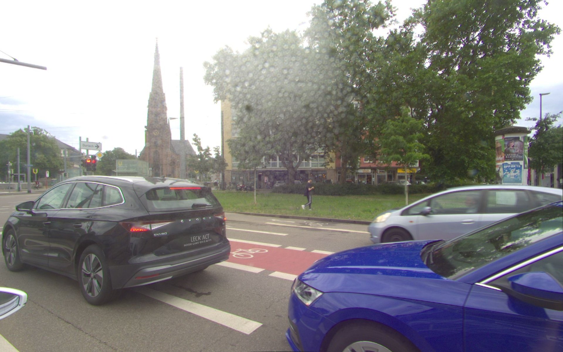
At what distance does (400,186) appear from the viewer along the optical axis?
2992 cm

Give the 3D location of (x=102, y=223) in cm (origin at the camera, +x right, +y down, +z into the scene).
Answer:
(-226, 51, 362)

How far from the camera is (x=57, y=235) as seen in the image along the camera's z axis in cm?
415

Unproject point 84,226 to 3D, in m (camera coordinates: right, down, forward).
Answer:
(-2.57, 0.56, 3.75)

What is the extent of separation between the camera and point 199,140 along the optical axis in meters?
28.6

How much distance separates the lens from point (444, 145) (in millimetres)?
26796

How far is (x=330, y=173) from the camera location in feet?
168

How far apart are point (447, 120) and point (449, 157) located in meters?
3.11

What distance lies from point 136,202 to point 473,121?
24.5 m

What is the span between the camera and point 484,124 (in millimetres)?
22826

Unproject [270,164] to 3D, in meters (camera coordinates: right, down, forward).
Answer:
(-2.02, -2.82, 49.85)

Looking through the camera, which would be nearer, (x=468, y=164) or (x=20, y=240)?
(x=20, y=240)

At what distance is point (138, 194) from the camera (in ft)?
11.9

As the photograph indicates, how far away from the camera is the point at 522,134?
1475 cm

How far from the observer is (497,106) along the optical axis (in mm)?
19006

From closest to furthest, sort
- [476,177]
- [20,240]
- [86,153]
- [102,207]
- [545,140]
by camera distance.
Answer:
[102,207]
[20,240]
[545,140]
[476,177]
[86,153]

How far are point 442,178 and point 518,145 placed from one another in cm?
988

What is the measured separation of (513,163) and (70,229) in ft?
60.7

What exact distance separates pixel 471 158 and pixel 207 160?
23063 millimetres

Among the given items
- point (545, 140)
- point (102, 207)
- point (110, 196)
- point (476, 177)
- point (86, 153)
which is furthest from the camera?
point (86, 153)

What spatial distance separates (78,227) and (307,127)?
25068 millimetres

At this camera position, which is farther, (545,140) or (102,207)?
(545,140)

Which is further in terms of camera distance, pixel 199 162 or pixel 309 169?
pixel 309 169
